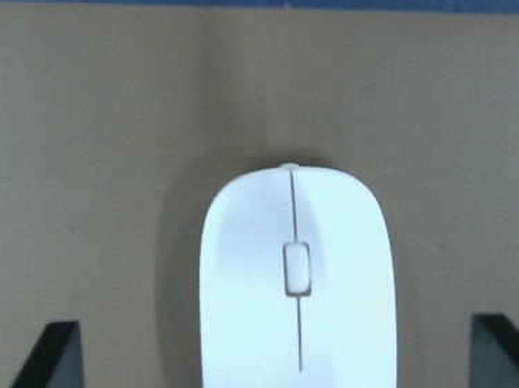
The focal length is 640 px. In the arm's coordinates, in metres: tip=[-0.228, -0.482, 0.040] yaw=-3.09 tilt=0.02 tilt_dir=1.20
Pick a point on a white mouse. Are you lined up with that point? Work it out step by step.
White mouse: pixel (296, 260)
Where the gripper would land: (266, 290)
Offset right in the picture ≈ 0.008 m
Offset up in the picture ≈ 0.008 m
Picture right, in the arm's axes = (cos(yaw), sin(yaw)) = (cos(-3.09), sin(-3.09)) = (-0.999, -0.052)
Picture up, in the arm's axes = (-sin(yaw), cos(yaw)) = (0.052, -0.999)
Move = offset right × picture right + offset up × picture up = 0.008 × (-0.999, -0.052) + 0.008 × (0.052, -0.999) = (-0.008, -0.008) m
New position = tip + move = (-0.228, -0.482) + (-0.008, -0.008) = (-0.236, -0.490) m
Length of the move = √((-0.008)² + (-0.008)²) = 0.011 m
Lined up (within 0.02 m)? 0.011 < 0.02, so yes
